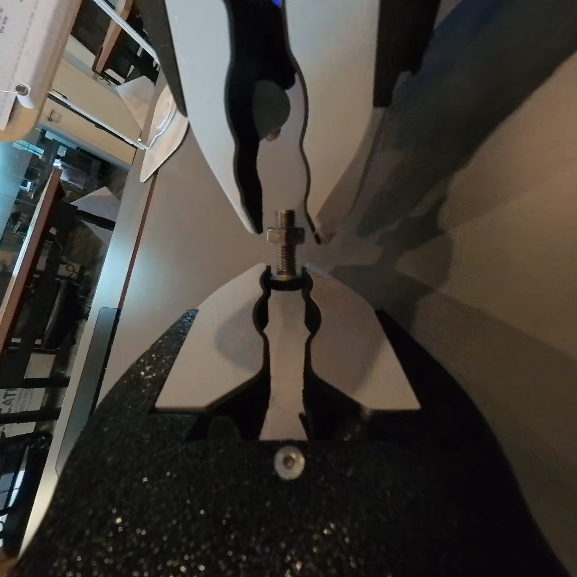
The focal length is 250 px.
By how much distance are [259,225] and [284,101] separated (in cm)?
6.2

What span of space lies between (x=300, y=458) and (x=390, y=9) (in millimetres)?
107

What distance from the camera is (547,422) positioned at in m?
0.086

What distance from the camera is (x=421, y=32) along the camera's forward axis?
0.223 feet

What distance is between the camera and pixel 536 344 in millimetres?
92

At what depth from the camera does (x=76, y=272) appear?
3.509m

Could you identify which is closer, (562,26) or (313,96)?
(313,96)

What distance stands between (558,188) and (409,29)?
0.084 metres

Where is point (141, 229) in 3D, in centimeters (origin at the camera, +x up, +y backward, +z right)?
(9.6, -40.8, -23.8)

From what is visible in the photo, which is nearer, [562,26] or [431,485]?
[431,485]

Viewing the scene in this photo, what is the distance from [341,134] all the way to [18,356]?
5.846 feet

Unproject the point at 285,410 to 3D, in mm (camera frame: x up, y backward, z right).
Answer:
(-73, -153, -2)

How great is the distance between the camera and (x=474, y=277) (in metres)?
0.108

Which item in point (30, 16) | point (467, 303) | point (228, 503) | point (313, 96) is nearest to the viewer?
point (228, 503)

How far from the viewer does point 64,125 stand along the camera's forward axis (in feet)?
9.831

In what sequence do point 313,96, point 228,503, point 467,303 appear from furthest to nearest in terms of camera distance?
point 467,303 → point 313,96 → point 228,503

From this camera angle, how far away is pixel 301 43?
2.91 inches

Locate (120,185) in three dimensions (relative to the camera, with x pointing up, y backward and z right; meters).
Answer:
(1.507, -3.671, -2.457)

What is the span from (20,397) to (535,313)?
4102 millimetres

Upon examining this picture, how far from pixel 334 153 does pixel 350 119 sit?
1.0cm

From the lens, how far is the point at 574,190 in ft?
0.310

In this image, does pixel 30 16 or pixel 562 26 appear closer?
pixel 562 26

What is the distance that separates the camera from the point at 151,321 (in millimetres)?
302
